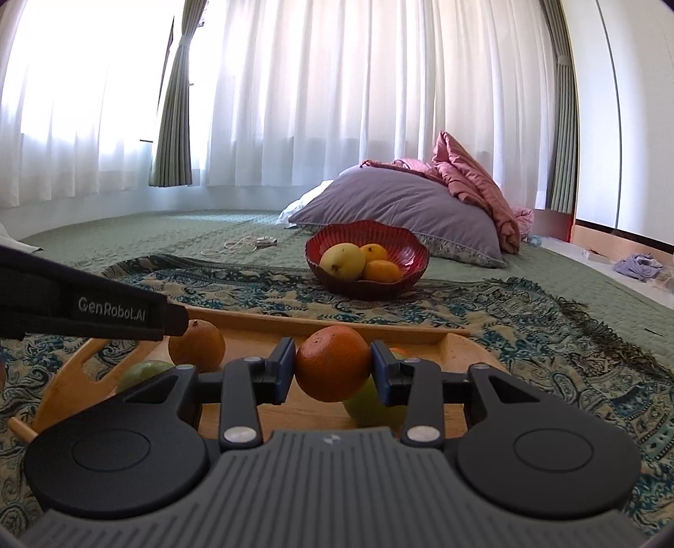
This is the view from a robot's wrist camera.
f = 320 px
<question>Would the brownish round fruit near (x=333, y=364) need a longer hook than the yellow pear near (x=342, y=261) to pull it in to the camera?</question>
<answer>no</answer>
<question>Towing the yellow pear and the brownish round fruit near (x=333, y=364) away from the lens together, is the yellow pear the trailing one?</question>
<answer>no</answer>
